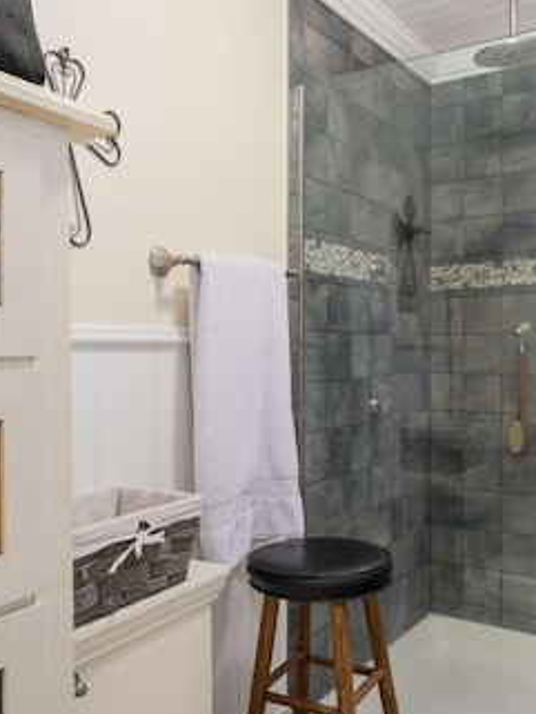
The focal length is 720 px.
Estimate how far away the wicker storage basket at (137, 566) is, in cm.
128.3
